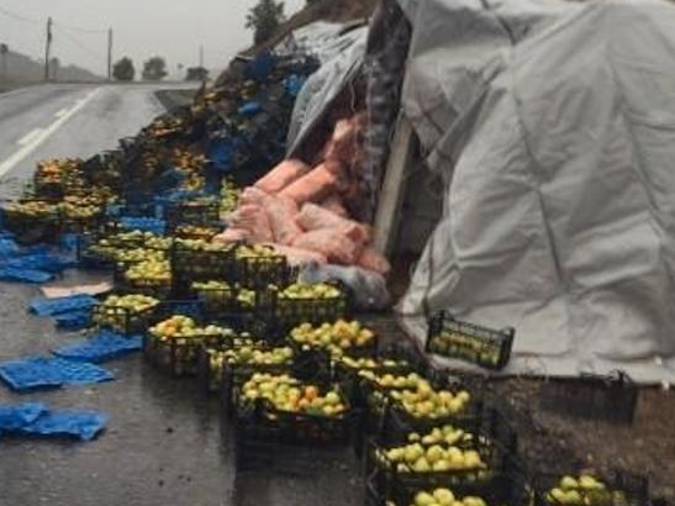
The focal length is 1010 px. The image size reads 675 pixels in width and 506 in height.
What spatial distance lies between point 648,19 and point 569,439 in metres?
4.56

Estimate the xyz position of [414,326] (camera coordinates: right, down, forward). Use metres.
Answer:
(0.73, 0.70, 9.55)

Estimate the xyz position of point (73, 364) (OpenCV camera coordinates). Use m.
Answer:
(-2.21, 0.94, 8.51)

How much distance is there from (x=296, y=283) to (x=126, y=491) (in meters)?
4.77

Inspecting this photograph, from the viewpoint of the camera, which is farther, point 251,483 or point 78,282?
point 78,282

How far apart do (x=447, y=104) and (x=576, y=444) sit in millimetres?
4793

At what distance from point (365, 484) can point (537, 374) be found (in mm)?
2771

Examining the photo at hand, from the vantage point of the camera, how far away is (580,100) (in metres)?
9.48

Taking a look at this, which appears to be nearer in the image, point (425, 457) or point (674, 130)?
point (425, 457)

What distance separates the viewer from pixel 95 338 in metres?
9.22

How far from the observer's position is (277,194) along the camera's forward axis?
13926 millimetres

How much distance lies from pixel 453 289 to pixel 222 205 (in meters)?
6.90

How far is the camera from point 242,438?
656 centimetres

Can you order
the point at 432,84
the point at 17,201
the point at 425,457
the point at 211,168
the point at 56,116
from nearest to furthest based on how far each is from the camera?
the point at 425,457
the point at 432,84
the point at 17,201
the point at 211,168
the point at 56,116

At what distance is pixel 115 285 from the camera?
11.0 m

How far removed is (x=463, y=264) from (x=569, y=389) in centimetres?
161

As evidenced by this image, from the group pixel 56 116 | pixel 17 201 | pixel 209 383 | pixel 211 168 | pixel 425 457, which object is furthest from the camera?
pixel 56 116

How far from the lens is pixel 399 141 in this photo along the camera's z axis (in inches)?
479

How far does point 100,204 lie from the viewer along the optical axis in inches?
593

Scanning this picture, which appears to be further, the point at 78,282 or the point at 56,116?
the point at 56,116

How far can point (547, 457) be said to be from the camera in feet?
23.0

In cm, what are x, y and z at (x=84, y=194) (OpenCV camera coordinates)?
(-394, -91, 1581)

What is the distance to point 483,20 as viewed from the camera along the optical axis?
11.2 metres
